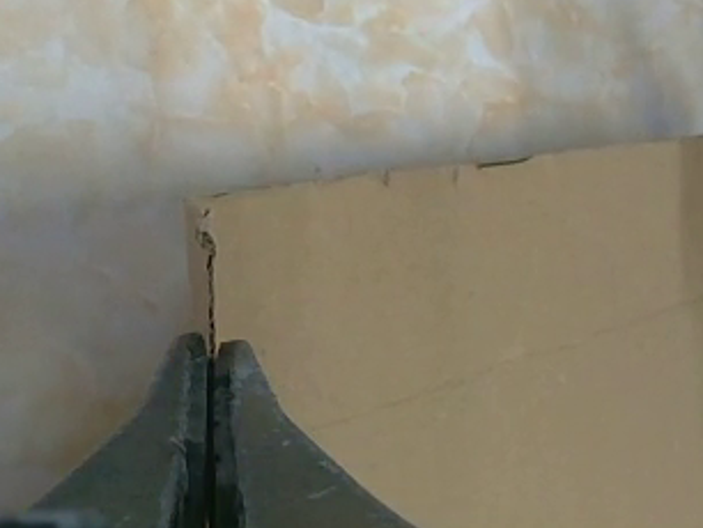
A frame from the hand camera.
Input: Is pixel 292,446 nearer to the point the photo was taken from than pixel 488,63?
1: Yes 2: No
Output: 1
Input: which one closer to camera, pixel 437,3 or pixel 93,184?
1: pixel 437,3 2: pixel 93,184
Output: 2
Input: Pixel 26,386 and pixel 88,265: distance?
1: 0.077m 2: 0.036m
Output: 2
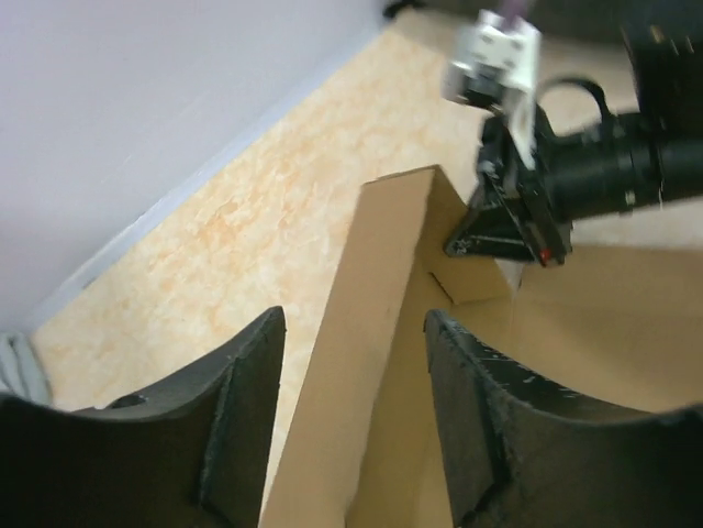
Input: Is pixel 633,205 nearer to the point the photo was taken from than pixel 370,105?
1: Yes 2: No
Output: 1
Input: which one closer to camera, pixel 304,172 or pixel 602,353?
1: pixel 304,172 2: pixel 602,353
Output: 2
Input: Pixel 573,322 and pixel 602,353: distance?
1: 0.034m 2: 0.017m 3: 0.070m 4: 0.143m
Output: 1
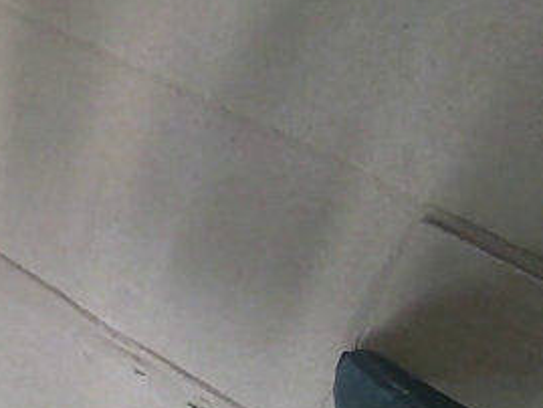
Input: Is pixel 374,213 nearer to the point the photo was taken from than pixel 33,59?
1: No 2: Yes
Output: 2
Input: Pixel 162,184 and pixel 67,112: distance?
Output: 0.027m.
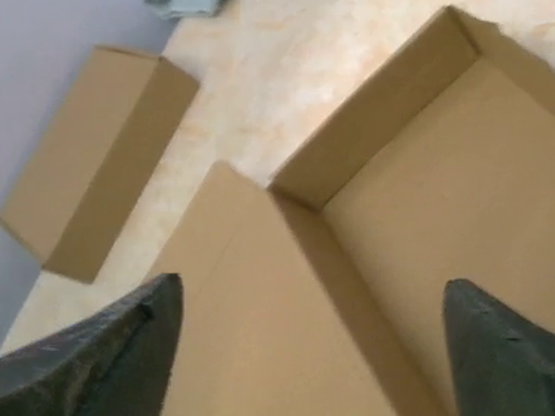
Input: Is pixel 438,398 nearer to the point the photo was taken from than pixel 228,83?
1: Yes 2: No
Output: 1
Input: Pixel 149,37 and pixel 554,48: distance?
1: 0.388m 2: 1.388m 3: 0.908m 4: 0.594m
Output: 4
